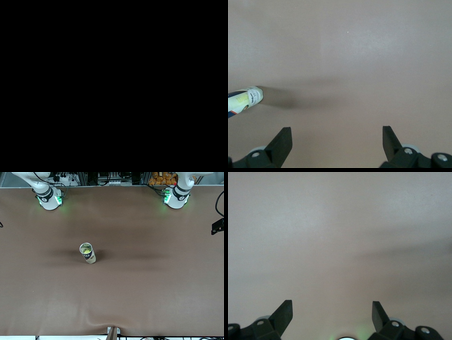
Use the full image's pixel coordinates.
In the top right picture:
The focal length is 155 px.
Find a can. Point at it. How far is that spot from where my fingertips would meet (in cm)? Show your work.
Where the fingertips would meet: at (337, 129), depth ≈ 16.4 cm
Can: at (238, 100), depth ≈ 47.8 cm
Ahead = object depth − fingertip depth = 47.8 − 16.4 = 31.4 cm
Right of the fingertips ≈ -32.9 cm
Down from the fingertips ≈ 2.5 cm
Total distance = √(ahead² + right² + down²) = √(31.4² + (-32.9)² + 2.5²) = 45.5 cm
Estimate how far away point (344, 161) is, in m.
0.67
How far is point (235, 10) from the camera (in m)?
0.60
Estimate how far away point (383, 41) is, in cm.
61.6
